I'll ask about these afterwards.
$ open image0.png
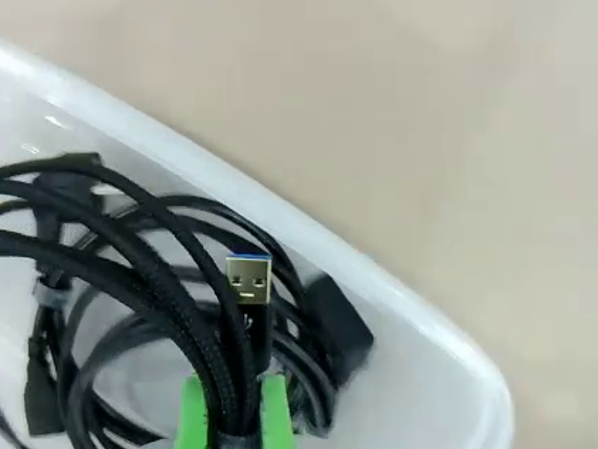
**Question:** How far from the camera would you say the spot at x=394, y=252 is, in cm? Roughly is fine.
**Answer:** 29

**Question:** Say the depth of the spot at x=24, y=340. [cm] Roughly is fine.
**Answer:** 28

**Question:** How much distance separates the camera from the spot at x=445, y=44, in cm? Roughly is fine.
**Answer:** 28

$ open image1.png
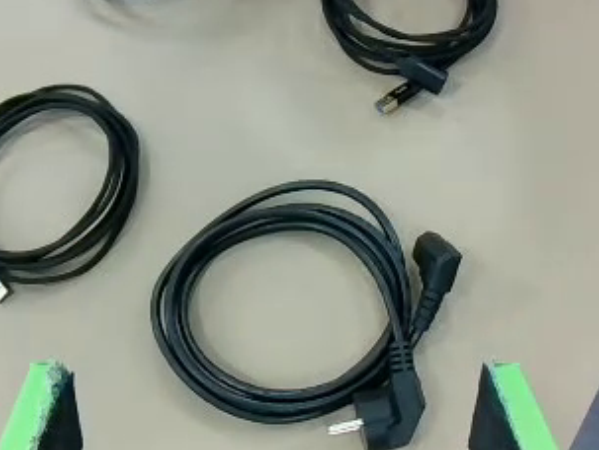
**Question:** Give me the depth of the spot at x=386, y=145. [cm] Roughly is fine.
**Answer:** 48

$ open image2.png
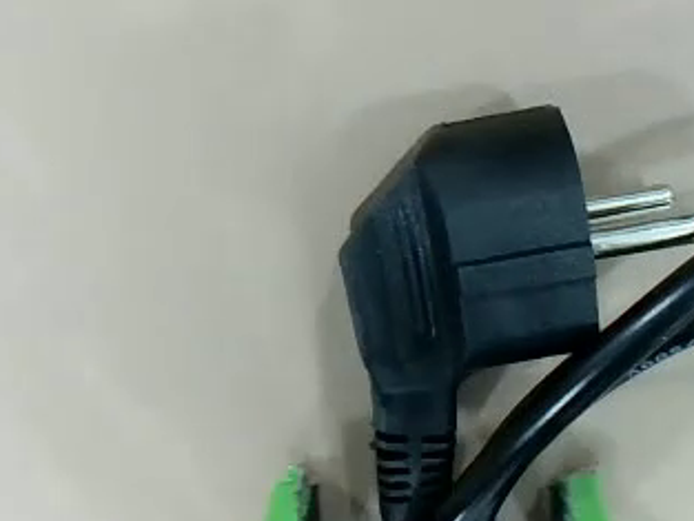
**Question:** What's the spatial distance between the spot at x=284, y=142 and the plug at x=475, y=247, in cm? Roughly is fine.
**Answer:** 4

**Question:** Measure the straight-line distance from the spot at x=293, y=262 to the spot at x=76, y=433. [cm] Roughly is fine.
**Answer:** 6

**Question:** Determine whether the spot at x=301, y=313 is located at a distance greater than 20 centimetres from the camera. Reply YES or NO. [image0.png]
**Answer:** YES

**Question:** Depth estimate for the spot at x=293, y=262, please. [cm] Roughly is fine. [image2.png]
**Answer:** 14

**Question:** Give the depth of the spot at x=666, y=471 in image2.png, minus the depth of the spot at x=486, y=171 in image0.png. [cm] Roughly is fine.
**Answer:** -15

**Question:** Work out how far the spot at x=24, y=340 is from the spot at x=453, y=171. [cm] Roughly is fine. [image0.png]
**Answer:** 28

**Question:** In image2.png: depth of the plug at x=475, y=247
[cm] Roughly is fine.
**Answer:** 10

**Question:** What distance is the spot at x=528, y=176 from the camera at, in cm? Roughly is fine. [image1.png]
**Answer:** 46

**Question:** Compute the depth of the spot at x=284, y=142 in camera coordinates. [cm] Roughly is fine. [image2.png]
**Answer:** 14

